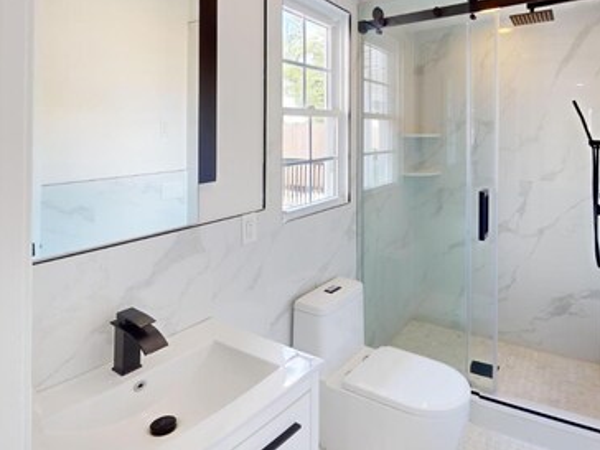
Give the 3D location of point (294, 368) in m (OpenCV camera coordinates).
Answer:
(-0.01, 0.39, 1.27)

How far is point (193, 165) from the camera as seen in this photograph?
1.60 meters

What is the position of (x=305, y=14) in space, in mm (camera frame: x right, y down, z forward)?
(34, -968, 2164)

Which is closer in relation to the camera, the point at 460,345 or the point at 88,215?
the point at 88,215

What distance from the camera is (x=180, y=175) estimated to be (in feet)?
5.16

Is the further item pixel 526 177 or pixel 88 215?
pixel 526 177

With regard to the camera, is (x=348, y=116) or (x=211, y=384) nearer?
(x=211, y=384)

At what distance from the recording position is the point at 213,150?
1.65 m

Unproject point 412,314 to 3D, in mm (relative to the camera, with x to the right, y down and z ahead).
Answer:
(707, 553, 2840)

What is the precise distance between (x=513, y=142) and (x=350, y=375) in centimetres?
189

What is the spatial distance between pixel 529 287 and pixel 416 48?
1.66 metres

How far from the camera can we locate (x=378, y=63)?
2.58 metres

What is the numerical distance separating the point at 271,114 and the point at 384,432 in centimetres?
133

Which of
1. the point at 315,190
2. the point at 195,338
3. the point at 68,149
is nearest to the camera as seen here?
the point at 68,149

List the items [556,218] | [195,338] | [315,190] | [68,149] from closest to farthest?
[68,149]
[195,338]
[315,190]
[556,218]

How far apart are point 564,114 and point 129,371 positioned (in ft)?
8.98

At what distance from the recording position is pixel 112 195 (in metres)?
1.38

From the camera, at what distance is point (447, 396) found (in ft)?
5.68

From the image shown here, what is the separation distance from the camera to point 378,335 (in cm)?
266

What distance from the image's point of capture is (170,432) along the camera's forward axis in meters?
1.24

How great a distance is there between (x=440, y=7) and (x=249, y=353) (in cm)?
199

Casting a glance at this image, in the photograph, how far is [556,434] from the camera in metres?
1.96

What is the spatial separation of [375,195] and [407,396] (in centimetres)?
121
